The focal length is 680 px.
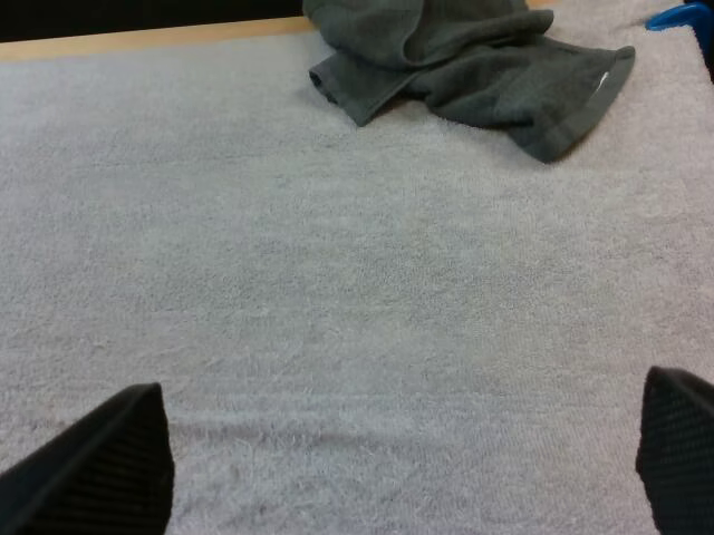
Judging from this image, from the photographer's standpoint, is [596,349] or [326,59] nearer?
[596,349]

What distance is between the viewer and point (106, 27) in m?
0.77

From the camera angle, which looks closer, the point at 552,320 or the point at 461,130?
the point at 552,320

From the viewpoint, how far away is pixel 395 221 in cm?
48.0

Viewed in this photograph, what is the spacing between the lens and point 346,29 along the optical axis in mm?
608

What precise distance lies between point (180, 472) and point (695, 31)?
55.0 cm

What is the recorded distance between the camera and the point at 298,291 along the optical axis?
1.471 feet

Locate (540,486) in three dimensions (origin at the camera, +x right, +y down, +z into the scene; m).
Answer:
(0.086, 0.103, 0.336)

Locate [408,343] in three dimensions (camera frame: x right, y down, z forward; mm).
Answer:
(26, 40, 406)

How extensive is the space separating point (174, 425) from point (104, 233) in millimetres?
197

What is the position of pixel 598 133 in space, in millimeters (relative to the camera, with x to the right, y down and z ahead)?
(174, -108, 510)

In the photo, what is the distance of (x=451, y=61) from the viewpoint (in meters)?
0.56

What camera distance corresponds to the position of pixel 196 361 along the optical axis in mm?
421

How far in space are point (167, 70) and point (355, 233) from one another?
1.057 ft

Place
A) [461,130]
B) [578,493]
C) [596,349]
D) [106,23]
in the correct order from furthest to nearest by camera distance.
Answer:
[106,23]
[461,130]
[596,349]
[578,493]

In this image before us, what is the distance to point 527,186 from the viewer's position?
0.48m

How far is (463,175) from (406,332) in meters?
0.15

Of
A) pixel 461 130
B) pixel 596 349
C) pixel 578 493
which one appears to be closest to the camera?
pixel 578 493

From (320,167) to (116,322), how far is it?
192 mm

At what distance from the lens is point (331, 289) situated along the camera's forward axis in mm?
446

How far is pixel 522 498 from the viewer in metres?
0.33

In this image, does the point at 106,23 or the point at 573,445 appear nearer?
the point at 573,445

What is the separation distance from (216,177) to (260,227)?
0.257 feet
